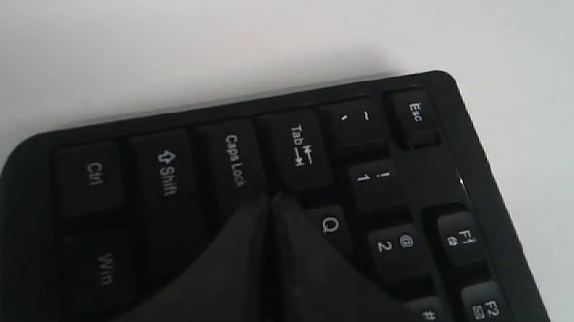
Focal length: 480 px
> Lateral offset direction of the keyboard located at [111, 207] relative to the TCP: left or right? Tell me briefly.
To reach the keyboard located at [111, 207], the hand has to go left.
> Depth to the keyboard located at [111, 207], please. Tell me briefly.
The keyboard located at [111, 207] appears at a camera distance of 5.0 inches.
